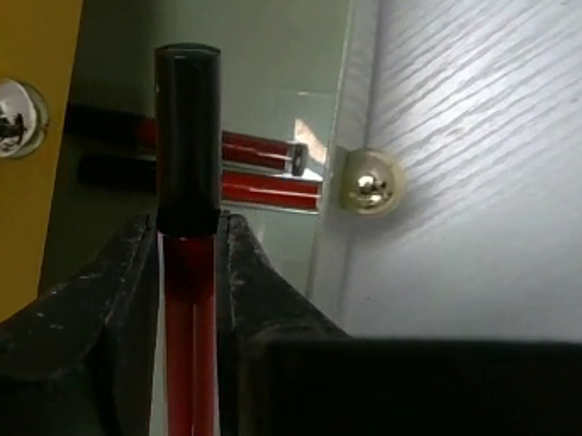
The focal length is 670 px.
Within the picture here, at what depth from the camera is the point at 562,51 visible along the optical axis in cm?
26.1

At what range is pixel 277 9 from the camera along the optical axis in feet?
0.845

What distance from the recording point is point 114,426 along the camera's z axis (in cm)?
7.8

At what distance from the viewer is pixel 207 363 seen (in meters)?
0.146

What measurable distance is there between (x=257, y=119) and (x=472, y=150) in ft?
0.290

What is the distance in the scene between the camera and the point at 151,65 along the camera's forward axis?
0.893 ft

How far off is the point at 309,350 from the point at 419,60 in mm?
253

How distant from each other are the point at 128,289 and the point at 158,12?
19.3 cm

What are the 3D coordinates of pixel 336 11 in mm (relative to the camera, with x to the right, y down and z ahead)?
(17, -79, 253)

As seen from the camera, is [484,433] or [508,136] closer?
[484,433]

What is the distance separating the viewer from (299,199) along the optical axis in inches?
10.30

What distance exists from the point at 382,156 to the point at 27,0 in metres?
0.118

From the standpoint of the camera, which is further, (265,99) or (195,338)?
(265,99)

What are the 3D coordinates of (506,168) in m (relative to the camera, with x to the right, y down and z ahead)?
(0.082, -0.019, 0.266)

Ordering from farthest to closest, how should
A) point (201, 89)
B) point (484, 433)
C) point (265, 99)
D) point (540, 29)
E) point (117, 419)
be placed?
point (265, 99)
point (540, 29)
point (201, 89)
point (117, 419)
point (484, 433)

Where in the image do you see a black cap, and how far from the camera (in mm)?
(189,141), 128 mm

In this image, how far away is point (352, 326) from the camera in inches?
11.04

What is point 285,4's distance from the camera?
0.837ft
